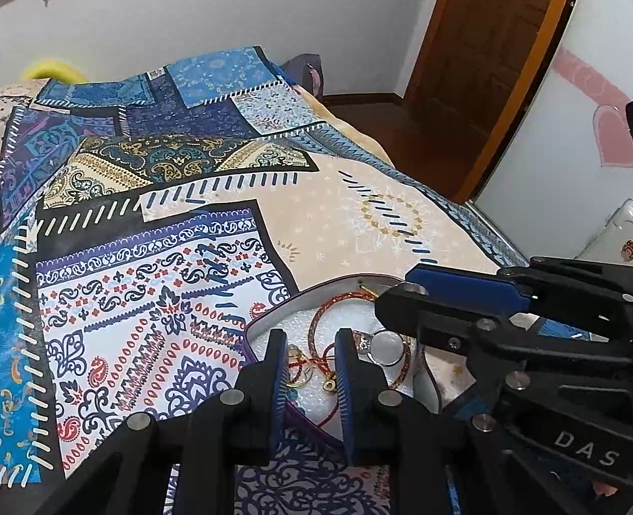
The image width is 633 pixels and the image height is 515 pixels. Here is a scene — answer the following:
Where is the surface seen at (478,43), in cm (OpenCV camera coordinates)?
(90.7, -119.3, 124.0)

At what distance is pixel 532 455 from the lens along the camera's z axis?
0.048 m

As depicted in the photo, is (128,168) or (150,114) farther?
(150,114)

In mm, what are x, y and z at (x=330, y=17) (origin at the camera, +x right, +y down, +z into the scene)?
(72, -1213, 1222)

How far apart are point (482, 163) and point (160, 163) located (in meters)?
1.145

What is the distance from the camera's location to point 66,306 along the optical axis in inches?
5.54

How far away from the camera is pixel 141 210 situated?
18.8cm

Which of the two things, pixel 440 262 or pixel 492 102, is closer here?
pixel 440 262

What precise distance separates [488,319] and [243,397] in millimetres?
81

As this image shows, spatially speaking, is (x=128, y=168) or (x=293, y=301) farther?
(x=128, y=168)

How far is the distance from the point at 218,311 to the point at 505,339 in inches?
5.93

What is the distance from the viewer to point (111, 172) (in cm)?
19.3

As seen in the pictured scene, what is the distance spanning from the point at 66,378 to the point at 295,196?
0.211 m

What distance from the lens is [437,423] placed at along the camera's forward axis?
69 mm

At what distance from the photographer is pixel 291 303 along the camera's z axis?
0.515ft

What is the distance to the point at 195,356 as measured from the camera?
15.4cm

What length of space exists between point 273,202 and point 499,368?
19.6cm

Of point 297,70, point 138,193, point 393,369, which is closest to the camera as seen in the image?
point 393,369

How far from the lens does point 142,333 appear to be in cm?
15.0

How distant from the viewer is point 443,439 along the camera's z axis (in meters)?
0.064

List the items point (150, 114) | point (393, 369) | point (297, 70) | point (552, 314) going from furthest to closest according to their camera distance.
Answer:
1. point (297, 70)
2. point (150, 114)
3. point (393, 369)
4. point (552, 314)

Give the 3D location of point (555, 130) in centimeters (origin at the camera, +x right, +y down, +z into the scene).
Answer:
(80.8, -43.1, 74.7)

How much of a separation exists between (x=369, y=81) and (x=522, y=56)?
98.5cm
